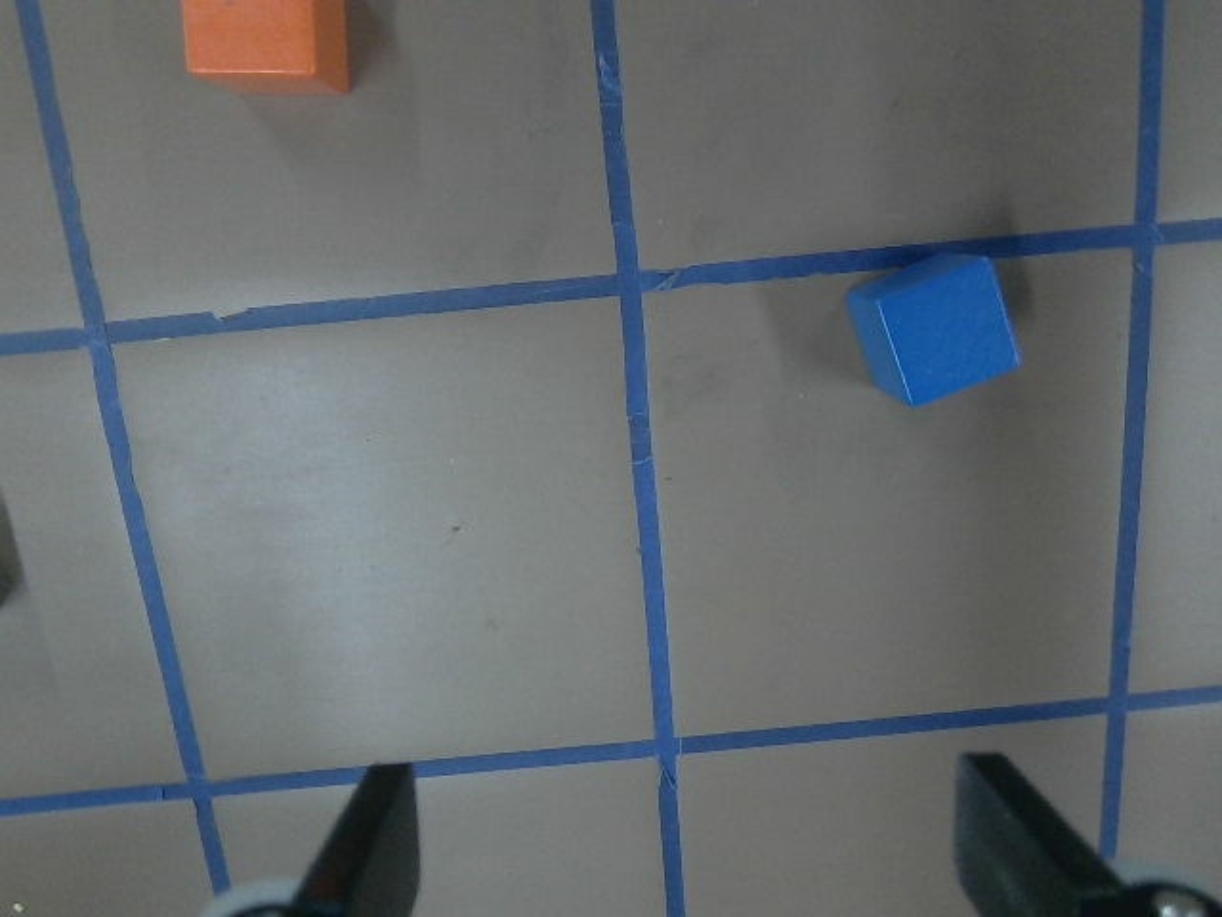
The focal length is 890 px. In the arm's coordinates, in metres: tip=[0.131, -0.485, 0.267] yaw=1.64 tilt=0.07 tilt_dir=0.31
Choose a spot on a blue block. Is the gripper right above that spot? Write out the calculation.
Blue block: pixel (936, 333)
Going straight down, the gripper lands at: (630, 477)
Gap right in the picture ≈ 0.125 m
Gap up in the picture ≈ 0.069 m
Picture right, in the arm's axes = (cos(yaw), sin(yaw)) = (cos(1.64), sin(1.64)) = (-0.069, 0.998)
Picture up, in the arm's axes = (-sin(yaw), cos(yaw)) = (-0.998, -0.069)
Move = gap right * picture right + gap up * picture up = 0.125 * (-0.069, 0.998) + 0.069 * (-0.998, -0.069) = (-0.077, 0.120) m
Goal = tip + move = (0.131, -0.485) + (-0.077, 0.120) = (0.054, -0.365) m
Length of the move = sqrt((-0.077)^2 + 0.120^2) = 0.143 m
Lined up (within 0.02 m)? 0.143 >= 0.02, so no
